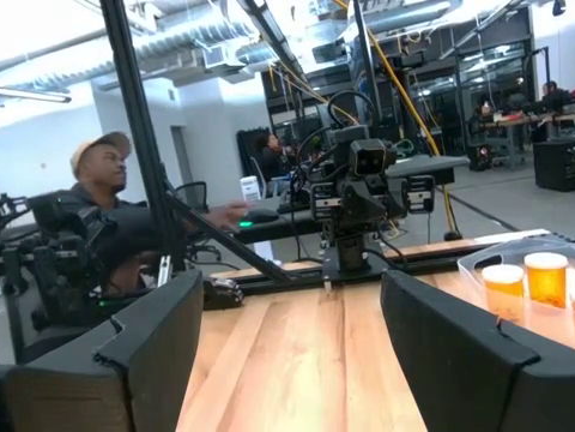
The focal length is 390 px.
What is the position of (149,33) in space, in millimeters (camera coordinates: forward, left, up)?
(4259, 1561, 2054)

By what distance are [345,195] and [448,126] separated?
19.505 ft

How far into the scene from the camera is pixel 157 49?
4741mm

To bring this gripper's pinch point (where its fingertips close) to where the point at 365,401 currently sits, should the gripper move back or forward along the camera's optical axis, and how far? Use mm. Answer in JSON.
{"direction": "forward", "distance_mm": 307}

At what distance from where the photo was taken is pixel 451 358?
0.078 metres

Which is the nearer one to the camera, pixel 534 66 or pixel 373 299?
pixel 373 299

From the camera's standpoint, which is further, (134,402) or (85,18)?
(85,18)

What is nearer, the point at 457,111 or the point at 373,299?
the point at 373,299

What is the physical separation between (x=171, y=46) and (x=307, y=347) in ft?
16.277

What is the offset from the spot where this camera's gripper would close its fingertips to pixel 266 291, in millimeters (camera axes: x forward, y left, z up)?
(669, 47, -131)

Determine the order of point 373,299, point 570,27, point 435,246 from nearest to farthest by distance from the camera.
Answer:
point 373,299 < point 435,246 < point 570,27

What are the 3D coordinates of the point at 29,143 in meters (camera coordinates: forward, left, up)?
(5.046, 3.528, 0.991)

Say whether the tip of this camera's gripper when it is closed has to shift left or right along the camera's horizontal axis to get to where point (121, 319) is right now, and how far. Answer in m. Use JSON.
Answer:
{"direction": "left", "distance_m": 0.034}

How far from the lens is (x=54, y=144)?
5144mm

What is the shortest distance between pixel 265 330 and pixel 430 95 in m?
6.003

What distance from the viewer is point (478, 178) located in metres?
6.034

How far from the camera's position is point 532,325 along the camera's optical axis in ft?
1.515

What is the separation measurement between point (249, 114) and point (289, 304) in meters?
5.076

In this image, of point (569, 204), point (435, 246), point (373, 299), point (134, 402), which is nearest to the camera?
point (134, 402)

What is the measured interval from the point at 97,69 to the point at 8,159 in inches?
67.31

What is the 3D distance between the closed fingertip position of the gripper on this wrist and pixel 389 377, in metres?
0.397

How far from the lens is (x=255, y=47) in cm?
533.8

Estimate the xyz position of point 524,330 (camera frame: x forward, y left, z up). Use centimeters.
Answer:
(7.3, -4.3, -2.1)

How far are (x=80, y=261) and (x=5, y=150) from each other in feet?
18.119

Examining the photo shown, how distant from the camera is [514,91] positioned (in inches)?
223.11

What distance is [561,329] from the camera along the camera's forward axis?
1.418 ft

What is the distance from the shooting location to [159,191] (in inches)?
29.94
